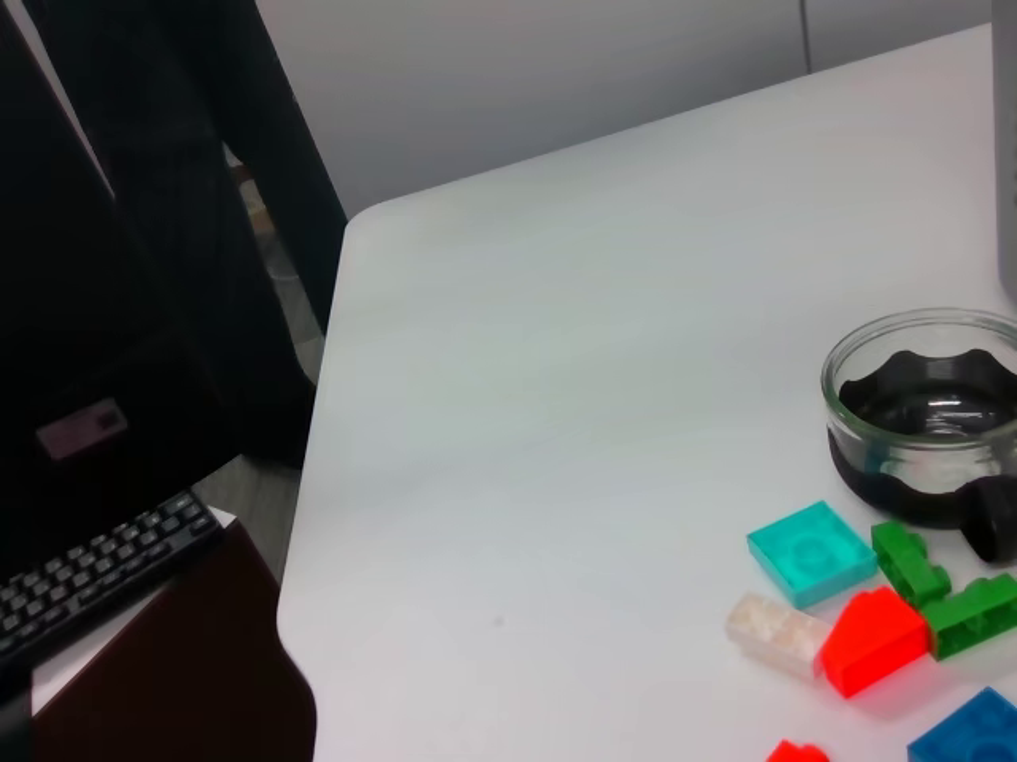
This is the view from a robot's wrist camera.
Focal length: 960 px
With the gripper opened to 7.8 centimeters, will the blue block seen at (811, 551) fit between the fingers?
Yep.
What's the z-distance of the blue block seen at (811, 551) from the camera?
Roughly 33.4 centimeters.
